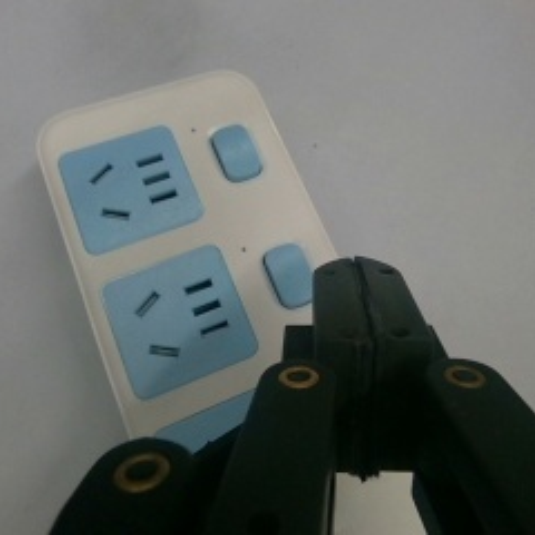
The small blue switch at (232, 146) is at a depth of 0.150 metres.
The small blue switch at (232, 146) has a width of 0.013 metres.
